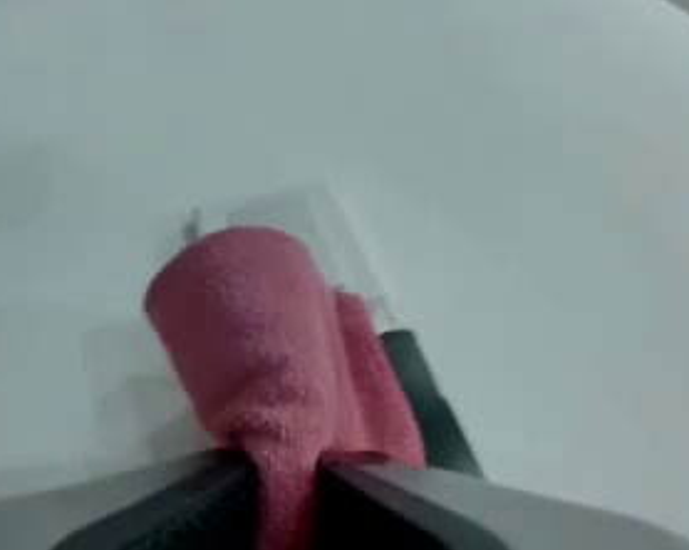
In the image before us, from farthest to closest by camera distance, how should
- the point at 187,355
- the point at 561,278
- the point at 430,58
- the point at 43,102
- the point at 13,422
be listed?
the point at 430,58, the point at 43,102, the point at 561,278, the point at 13,422, the point at 187,355

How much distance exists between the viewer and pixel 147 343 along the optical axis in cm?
15.5

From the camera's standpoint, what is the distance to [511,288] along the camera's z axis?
0.199 meters

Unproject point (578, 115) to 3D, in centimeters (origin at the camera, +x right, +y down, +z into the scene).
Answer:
(23.7, -15.5, 33.0)

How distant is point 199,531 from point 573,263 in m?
0.235

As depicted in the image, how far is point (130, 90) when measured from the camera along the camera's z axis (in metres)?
0.275

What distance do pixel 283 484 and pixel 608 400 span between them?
0.549ft

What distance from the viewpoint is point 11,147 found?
221mm

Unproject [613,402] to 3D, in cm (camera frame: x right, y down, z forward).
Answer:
(13.7, 6.4, 16.7)

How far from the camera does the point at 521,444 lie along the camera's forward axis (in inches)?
5.98

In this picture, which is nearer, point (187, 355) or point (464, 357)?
point (187, 355)

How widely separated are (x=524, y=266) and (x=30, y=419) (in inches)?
10.41

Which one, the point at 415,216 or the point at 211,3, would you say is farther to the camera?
the point at 211,3

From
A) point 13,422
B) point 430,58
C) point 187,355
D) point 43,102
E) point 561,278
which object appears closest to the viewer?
point 187,355

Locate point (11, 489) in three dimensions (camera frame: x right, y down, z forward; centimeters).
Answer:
(-13.5, 9.3, 10.7)

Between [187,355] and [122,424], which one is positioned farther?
[122,424]

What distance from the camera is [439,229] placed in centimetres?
21.7

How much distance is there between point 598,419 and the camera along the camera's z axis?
16.2 cm

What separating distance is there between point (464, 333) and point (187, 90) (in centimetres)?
28.6

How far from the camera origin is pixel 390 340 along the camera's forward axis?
0.161 meters

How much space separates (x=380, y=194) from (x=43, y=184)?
23.0 centimetres

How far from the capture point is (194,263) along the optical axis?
0.104 m

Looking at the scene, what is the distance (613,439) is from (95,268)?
27.7 cm
